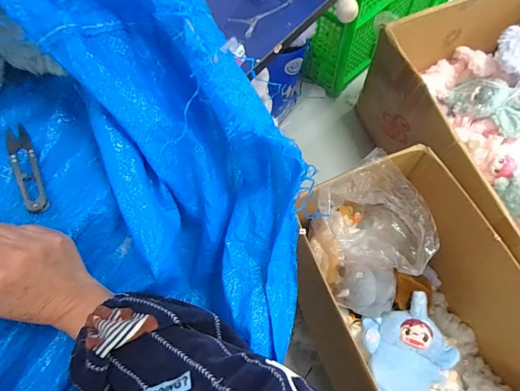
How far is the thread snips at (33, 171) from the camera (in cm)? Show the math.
Edges: (11, 129), (37, 214)
Physical size ≈ 8.7 cm
Apparent size = sqrt((37 - 11)^2 + (214 - 129)^2) = 89 px
Focal length ≈ 340 px
Distance from the camera = focal length * physical size / apparent size = 340 * 8.7 / 89 = 33.2 cm
